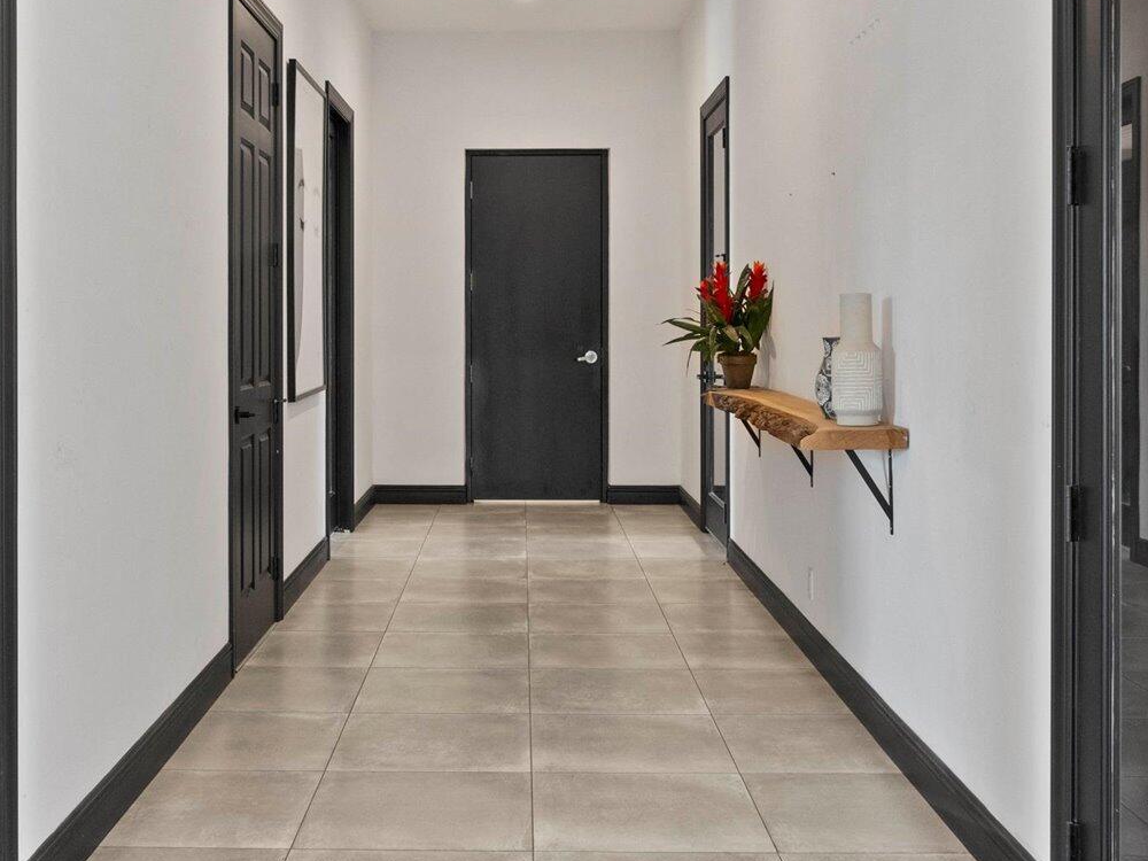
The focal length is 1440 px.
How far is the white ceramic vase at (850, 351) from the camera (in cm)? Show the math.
Edges: (852, 292), (855, 425)
True size ~ 35.1 cm
Size in pixels = sqrt((855 - 852)**2 + (425 - 292)**2) = 133 px
Distance from the camera = focal length * true size / size in pixels = 1440 * 35.1 / 133 = 380.0 cm
